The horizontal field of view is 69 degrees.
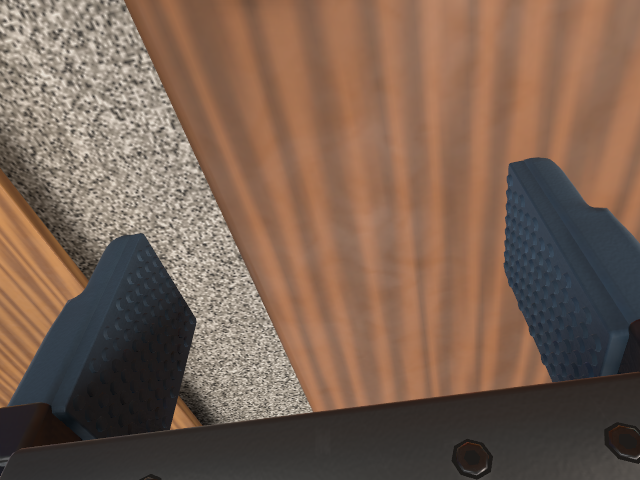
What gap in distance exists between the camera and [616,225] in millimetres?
89

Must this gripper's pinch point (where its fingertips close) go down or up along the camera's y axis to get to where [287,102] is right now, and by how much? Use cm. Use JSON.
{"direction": "up", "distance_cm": 7.1}

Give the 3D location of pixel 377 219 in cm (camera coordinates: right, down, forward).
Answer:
(3.4, -1.2, 27.9)

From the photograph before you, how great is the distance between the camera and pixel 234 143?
0.24 metres

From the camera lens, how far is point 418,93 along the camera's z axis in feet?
0.75

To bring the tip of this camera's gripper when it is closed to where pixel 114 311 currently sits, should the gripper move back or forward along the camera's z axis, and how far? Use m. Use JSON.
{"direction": "back", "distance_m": 0.024}

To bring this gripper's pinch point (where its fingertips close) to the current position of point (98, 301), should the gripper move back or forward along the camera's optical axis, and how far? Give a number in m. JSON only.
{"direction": "back", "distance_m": 0.024}

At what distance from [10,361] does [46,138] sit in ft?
2.44

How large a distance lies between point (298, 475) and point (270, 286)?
0.26 meters

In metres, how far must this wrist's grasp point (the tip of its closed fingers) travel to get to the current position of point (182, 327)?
0.05

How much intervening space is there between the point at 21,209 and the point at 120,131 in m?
0.28

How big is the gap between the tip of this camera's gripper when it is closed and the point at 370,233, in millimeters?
157

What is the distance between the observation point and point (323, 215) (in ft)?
0.91

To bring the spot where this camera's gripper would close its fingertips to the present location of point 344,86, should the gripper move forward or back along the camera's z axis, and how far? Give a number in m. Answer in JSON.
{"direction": "forward", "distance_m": 0.095}

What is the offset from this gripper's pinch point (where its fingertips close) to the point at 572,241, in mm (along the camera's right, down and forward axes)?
(45, -3, -42)

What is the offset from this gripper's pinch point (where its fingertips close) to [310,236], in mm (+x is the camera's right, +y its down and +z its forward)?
(-9, -6, 156)

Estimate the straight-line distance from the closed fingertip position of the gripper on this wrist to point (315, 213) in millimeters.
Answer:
146

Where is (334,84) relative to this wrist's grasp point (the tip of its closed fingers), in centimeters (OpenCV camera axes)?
(0.4, -7.8, 9.4)

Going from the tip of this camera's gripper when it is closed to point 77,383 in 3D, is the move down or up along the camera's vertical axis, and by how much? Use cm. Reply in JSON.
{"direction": "down", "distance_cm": 2.5}

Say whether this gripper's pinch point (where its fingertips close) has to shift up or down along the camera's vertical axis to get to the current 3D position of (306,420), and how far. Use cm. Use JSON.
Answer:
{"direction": "down", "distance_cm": 2.2}
